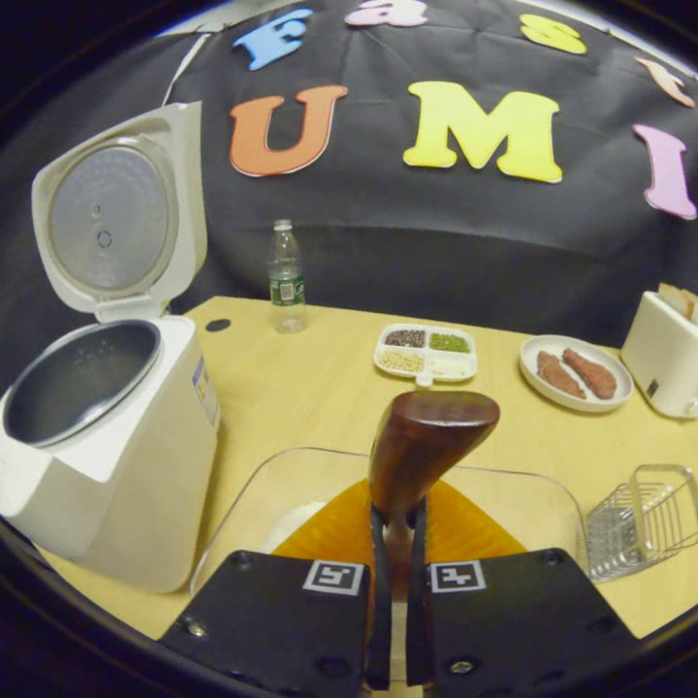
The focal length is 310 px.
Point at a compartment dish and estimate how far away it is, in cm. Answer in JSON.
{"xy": [425, 352], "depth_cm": 47.5}
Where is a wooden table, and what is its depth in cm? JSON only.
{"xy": [315, 388], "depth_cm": 39.3}
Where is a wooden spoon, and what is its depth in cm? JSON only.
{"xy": [430, 430], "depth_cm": 7.4}
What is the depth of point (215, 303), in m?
0.660
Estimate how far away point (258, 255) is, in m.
0.672
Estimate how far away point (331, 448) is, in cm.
30.1
